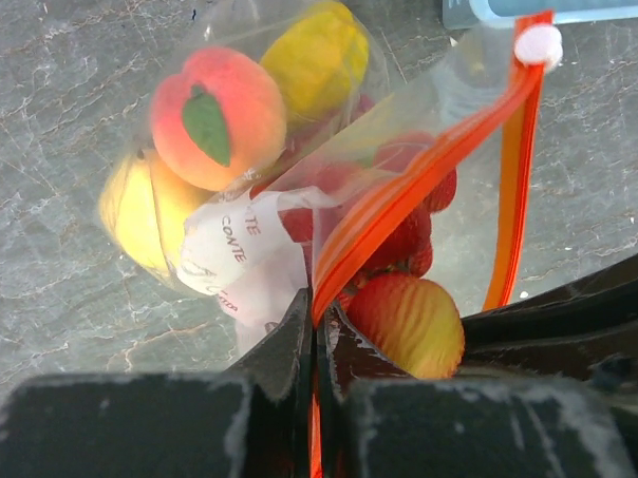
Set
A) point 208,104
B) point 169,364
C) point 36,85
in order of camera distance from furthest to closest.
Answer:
point 169,364
point 36,85
point 208,104

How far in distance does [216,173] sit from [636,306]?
0.186 m

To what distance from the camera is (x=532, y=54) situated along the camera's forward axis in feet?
0.435

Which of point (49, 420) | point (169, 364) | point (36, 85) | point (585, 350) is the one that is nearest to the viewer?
point (49, 420)

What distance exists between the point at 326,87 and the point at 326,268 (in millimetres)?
185

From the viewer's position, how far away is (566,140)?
32.6 cm

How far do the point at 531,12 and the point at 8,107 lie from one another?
1.228ft

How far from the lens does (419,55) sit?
0.298 metres

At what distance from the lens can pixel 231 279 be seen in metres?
0.163

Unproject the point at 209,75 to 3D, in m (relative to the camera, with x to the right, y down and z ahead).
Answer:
(-0.058, -0.087, 0.218)

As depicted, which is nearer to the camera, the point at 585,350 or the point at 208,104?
the point at 585,350

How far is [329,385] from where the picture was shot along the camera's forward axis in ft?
0.222

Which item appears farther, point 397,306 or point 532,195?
point 532,195

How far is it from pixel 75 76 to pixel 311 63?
16.8 cm

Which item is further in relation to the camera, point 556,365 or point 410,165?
point 410,165

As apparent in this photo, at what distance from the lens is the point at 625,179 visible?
1.120 feet

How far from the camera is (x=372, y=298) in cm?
12.1

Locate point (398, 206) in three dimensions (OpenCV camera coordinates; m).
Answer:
(0.021, -0.008, 0.107)

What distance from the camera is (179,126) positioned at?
221mm

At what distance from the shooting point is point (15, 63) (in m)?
0.281

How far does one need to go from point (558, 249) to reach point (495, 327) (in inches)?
11.00

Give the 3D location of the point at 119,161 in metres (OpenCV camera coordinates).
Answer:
(-0.149, -0.058, 0.308)
